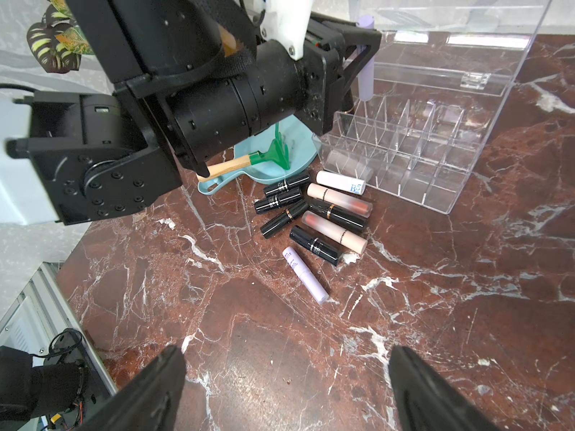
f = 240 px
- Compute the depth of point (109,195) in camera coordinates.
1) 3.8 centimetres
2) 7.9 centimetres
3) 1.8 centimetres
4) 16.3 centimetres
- 4
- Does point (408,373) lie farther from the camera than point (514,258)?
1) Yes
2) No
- 2
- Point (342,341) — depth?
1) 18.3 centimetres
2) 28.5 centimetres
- 2
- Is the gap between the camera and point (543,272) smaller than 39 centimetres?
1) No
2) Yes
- 2
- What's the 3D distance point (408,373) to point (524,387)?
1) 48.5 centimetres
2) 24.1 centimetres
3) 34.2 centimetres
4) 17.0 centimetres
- 2
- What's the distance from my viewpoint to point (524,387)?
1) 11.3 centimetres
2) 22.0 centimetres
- 2
